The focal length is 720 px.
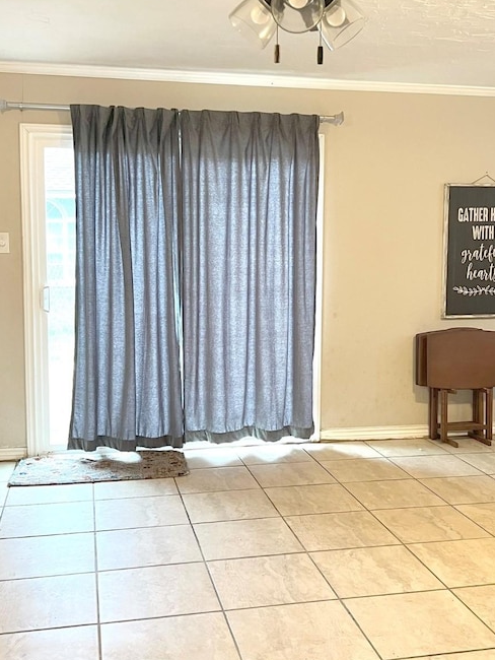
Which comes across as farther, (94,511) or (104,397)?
(104,397)

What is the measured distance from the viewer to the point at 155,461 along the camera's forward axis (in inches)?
162

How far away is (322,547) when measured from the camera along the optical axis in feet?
9.86

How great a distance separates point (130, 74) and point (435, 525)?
2.89m

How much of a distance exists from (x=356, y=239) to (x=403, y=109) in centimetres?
86

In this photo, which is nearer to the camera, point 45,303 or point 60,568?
point 60,568

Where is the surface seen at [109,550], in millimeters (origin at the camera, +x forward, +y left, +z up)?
(2978, 568, -904)

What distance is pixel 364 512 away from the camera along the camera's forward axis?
3.40 metres

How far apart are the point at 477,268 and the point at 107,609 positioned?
320 centimetres

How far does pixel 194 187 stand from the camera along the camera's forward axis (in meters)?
4.06

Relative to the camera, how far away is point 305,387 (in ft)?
14.2

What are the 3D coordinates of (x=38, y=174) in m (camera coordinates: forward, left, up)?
(4.03, 1.18, 0.88)

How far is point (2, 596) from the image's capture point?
261 cm

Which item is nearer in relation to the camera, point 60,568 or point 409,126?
point 60,568

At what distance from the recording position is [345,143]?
14.4 feet

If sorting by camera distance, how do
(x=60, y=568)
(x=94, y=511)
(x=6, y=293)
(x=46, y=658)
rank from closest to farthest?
1. (x=46, y=658)
2. (x=60, y=568)
3. (x=94, y=511)
4. (x=6, y=293)

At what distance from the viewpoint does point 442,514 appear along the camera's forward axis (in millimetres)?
3374

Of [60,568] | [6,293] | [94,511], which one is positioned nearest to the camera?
[60,568]

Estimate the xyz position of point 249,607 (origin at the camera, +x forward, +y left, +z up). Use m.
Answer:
(2.53, -0.01, -0.97)

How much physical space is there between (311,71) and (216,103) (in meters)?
0.58

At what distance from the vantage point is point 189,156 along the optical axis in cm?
404

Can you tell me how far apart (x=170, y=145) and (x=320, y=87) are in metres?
1.02

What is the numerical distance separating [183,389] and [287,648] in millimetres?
2072
